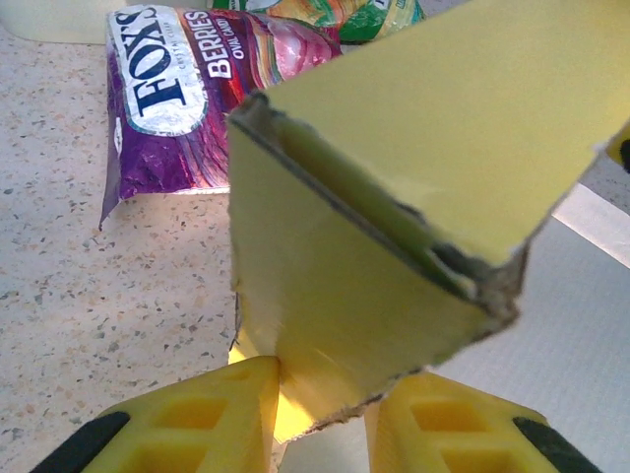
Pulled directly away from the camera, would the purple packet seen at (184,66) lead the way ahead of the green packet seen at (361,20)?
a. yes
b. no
b
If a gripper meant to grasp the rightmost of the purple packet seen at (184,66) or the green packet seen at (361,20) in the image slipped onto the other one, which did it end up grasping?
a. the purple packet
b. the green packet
a
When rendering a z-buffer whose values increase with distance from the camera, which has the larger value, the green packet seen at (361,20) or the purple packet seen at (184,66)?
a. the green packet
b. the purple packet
a
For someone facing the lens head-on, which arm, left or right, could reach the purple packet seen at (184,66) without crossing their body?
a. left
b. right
b
